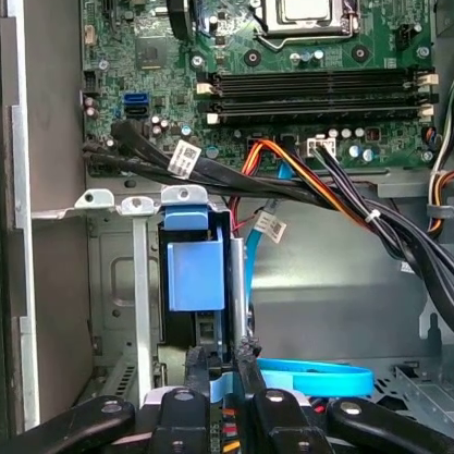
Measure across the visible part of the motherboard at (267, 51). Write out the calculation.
Actual size ≈ 24.3 cm
Edges: (83, 51), (431, 51)
Size in the image = 431 - 83 = 348 px
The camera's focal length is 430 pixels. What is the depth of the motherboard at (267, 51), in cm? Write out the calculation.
Distance from the camera = focal length × actual size / size in the image = 430 × 24.3 / 348 = 30.0 cm
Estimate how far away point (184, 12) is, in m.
0.24
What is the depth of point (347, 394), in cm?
15.9
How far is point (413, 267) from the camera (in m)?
0.24
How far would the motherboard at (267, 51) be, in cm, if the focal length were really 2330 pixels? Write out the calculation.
Distance from the camera = focal length × actual size / size in the image = 2330 × 24.3 / 348 = 162.7 cm
